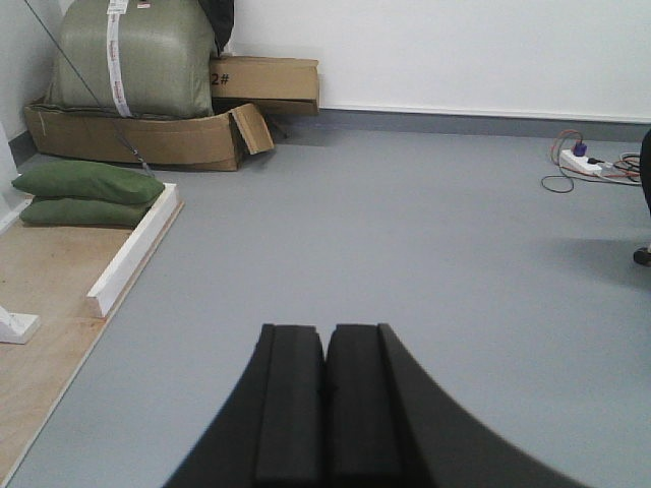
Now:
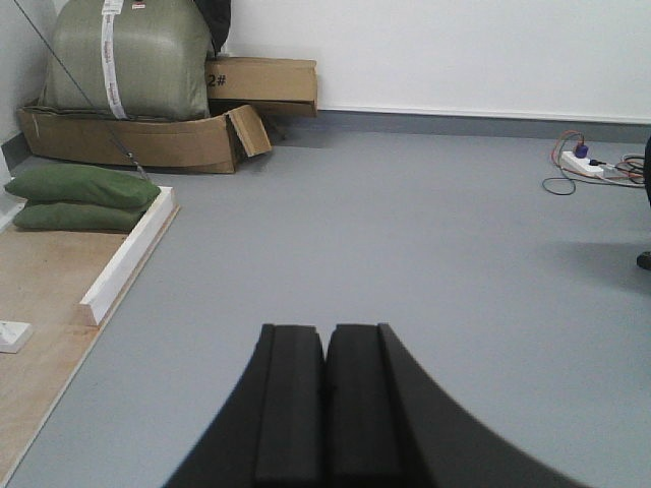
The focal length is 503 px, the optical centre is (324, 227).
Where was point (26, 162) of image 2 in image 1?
[33, 159]
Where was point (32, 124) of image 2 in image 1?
[38, 122]
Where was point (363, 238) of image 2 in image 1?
[364, 234]
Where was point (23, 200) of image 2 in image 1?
[30, 196]
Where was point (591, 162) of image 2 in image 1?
[589, 160]
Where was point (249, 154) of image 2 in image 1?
[252, 151]
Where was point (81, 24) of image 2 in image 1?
[87, 24]
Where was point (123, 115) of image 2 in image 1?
[128, 113]
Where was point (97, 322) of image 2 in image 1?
[103, 315]
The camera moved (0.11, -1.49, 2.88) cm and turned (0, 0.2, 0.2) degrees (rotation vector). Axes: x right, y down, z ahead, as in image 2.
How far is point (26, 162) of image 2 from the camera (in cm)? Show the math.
Match in image 1: (33, 159)
Lens distortion: small
With the camera's turn undone = (33, 159) rotated by (0, -0.2, -0.2) degrees = (30, 160)
Disparity in x = 30 - 26 = 4 px, too small to triangulate
Depth by eye ≈ 224.4 cm
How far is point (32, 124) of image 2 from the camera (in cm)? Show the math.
Match in image 1: (38, 122)
Lens distortion: small
With the camera's turn undone = (38, 122) rotated by (0, -0.2, -0.2) degrees = (35, 123)
Disparity in x = 35 - 32 = 3 px, too small to triangulate
Depth by eye ≈ 209.7 cm
